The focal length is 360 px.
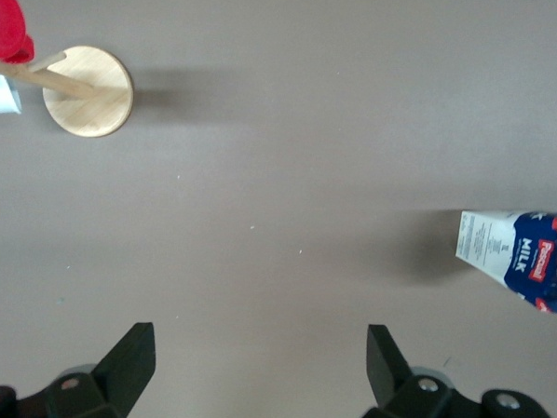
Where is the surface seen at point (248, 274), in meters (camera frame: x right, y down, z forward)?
(-0.047, 0.101, 0.560)

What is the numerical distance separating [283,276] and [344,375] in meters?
0.197

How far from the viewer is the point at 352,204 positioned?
0.540 m

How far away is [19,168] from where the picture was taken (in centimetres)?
54.4

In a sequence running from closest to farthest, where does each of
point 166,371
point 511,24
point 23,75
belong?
1. point 23,75
2. point 511,24
3. point 166,371

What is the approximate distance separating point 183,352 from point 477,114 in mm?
581

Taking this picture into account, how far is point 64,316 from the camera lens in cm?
57.8

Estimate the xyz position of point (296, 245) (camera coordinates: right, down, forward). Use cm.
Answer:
(2.8, 5.5, 55.1)

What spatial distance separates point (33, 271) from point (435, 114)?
0.659 meters

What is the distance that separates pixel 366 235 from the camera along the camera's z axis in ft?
1.796

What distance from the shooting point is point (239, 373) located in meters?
0.587

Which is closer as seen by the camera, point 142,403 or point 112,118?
point 112,118

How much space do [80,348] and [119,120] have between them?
1.224 ft

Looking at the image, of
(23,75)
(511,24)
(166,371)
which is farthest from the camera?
(166,371)

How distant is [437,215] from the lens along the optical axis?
54.1cm

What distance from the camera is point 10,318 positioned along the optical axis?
581mm

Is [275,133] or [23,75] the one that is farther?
[275,133]

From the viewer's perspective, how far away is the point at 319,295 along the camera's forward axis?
1.848ft

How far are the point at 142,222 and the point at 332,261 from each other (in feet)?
0.972

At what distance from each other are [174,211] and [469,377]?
1.784 ft

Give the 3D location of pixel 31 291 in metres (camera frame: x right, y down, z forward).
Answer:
(-0.393, 0.132, 0.573)

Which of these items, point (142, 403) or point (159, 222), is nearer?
point (159, 222)

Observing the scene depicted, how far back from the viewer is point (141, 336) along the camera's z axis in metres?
0.136
